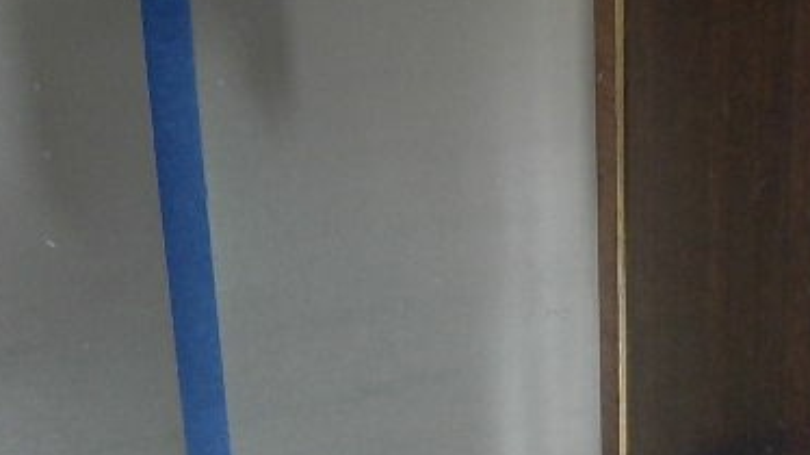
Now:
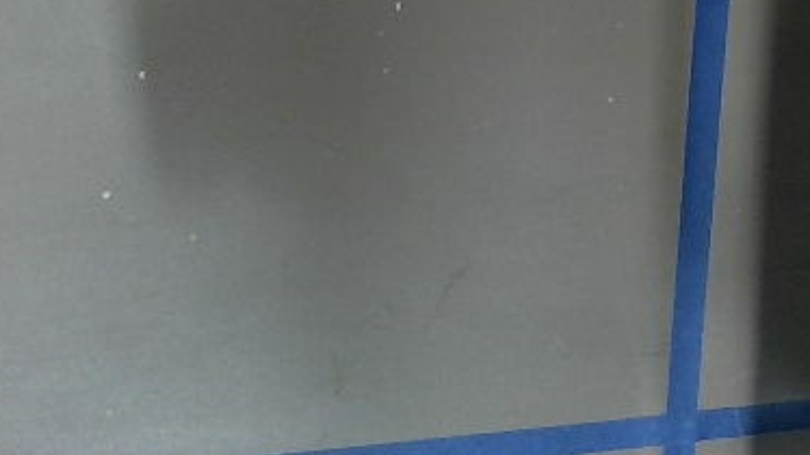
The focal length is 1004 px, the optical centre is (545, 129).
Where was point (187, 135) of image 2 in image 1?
out of view
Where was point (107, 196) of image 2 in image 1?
out of view
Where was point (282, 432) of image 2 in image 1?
out of view
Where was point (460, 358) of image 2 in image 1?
out of view
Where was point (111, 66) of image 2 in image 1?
out of view
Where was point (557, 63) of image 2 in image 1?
out of view
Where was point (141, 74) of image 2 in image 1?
out of view
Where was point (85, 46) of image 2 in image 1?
out of view
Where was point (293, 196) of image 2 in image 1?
out of view
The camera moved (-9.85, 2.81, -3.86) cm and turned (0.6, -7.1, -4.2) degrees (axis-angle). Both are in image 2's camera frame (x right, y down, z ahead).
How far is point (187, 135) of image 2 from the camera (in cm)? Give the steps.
Same point in image 1: out of view, so can't triangulate
Depth by eye ≈ 24.0 cm
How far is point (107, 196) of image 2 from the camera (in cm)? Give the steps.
Same point in image 1: out of view, so can't triangulate
Depth by eye ≈ 23.8 cm
